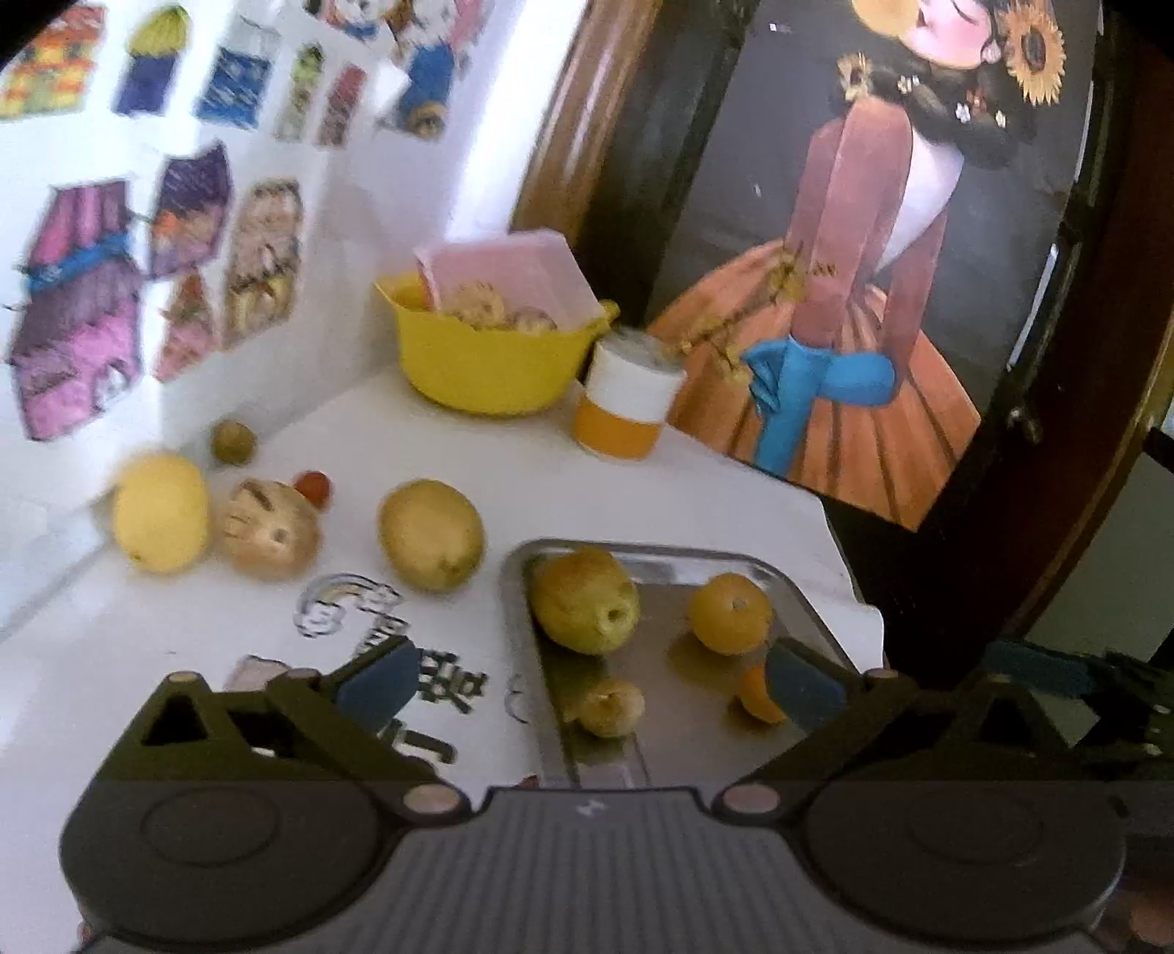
1. Please determine how far apart the lemon near (161, 494) and the small orange fruit near (731, 614) are.
30.4 centimeters.
2. How wide is the small orange fruit near (731, 614) where the fingers would close on it?
4.5 centimeters.
3. What is the distance between the camera and the small orange fruit near (731, 614)?
29.1 centimeters.
4. Work out how far the lemon near (161, 494) is from the camera's viewpoint.
20.0 centimeters.
